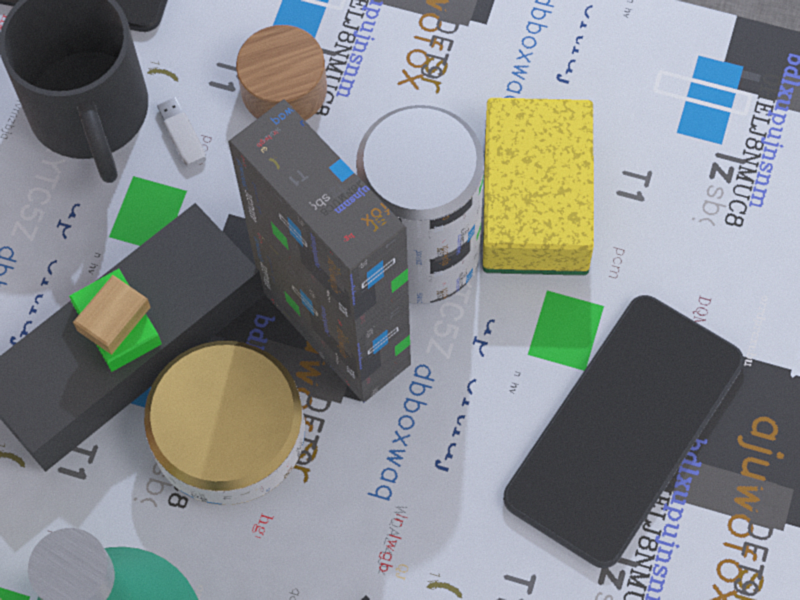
1. Depth estimate for the USB stick at (182, 133), please. Report lengths in mm. Answer in JSON.
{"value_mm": 1108}
2. Is the cylinder at (282, 71) less than 600 mm out from the lens? Answer in JSON.
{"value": false}
3. From where this photo was taken, how far away is the box at (325, 249) in mm? Answer in JSON.
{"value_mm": 888}
4. Work out how far the block at (73, 371) is from the camera's viewpoint. Report lengths in mm. Answer in JSON.
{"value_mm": 1024}
